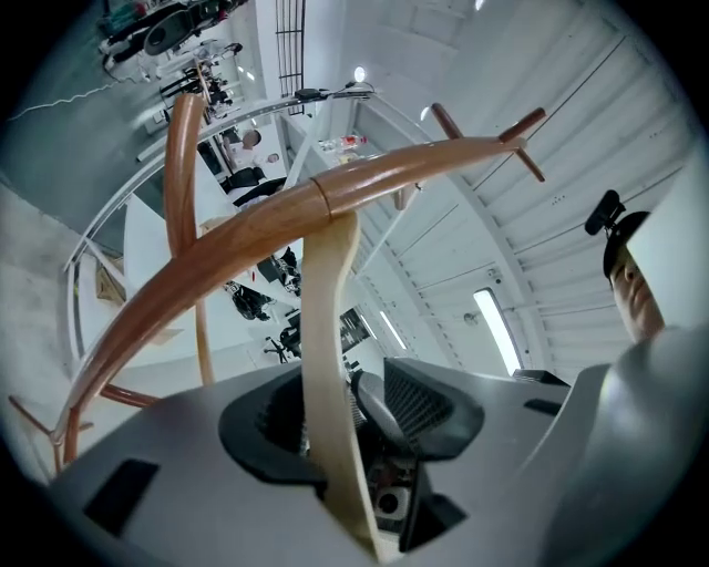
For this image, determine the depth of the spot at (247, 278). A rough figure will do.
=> About 55 centimetres
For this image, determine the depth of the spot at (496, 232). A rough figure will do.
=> About 117 centimetres
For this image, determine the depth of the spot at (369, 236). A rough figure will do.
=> About 138 centimetres
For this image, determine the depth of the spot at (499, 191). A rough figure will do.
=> About 105 centimetres
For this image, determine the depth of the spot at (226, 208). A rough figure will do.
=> About 66 centimetres
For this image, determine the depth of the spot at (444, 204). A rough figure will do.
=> About 162 centimetres
